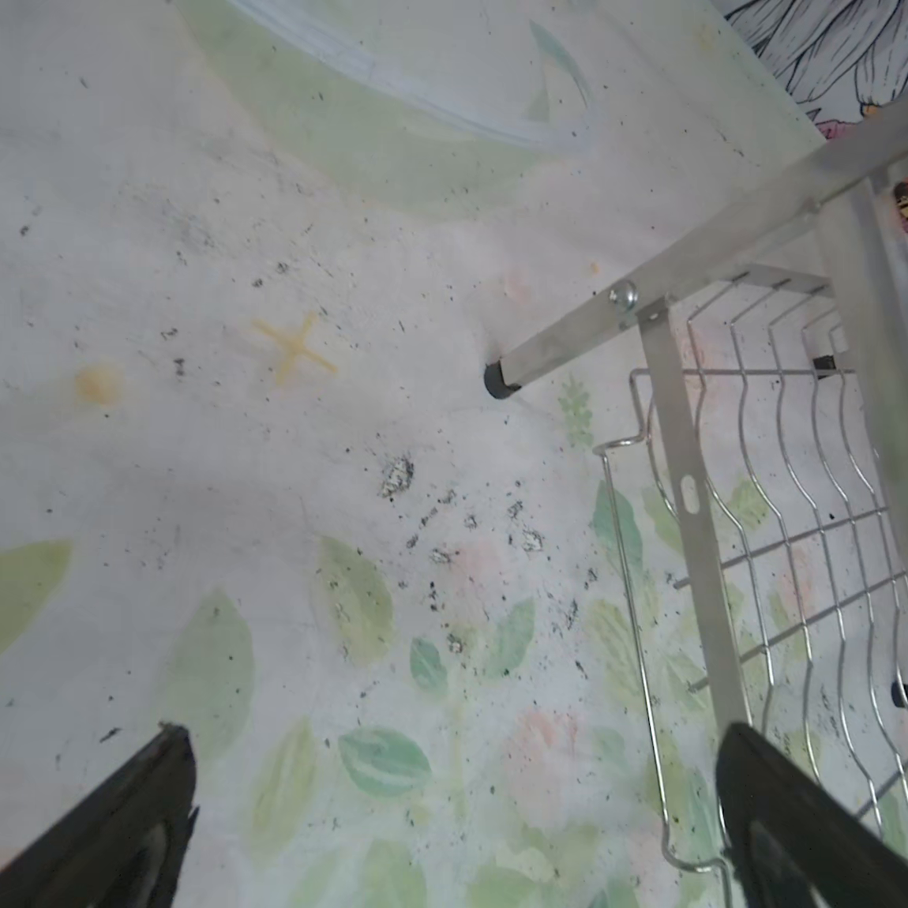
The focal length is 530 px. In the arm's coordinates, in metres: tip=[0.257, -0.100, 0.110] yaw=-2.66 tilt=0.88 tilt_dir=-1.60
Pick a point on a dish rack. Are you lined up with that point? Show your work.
Dish rack: pixel (881, 475)
Going straight down, the gripper lands at: (299, 694)
Offset right in the image ≈ 0.084 m
Offset up in the image ≈ 0.051 m
Image right, in the arm's axes = (cos(yaw), sin(yaw)) = (cos(-2.66), sin(-2.66)) = (-0.886, -0.463)
Image up, in the arm's axes = (-sin(yaw), cos(yaw)) = (0.463, -0.886)
Move = offset right * image right + offset up * image up = 0.084 * (-0.886, -0.463) + 0.051 * (0.463, -0.886) = (-0.051, -0.084) m
Goal = tip + move = (0.257, -0.100) + (-0.051, -0.084) = (0.206, -0.184) m
Distance to move = sqrt((-0.051)^2 + (-0.084)^2) = 0.098 m
Lined up (within 0.02 m)? 0.098 >= 0.02, so no
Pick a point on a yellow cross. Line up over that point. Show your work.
Yellow cross: pixel (291, 343)
Going straight down, the gripper lands at: (299, 694)
Offset right in the image ≈ -0.014 m
Offset up in the image ≈ 0.114 m
Image right, in the arm's axes = (cos(yaw), sin(yaw)) = (cos(-2.66), sin(-2.66)) = (-0.886, -0.463)
Image up, in the arm's axes = (-sin(yaw), cos(yaw)) = (0.463, -0.886)
Move = offset right * image right + offset up * image up = -0.014 * (-0.886, -0.463) + 0.114 * (0.463, -0.886) = (0.065, -0.095) m
Goal = tip + move = (0.257, -0.100) + (0.065, -0.095) = (0.322, -0.195) m
Distance to move = sqrt(0.065^2 + (-0.095)^2) = 0.115 m
Already lined up (within 0.02 m)? 0.115 >= 0.02, so no
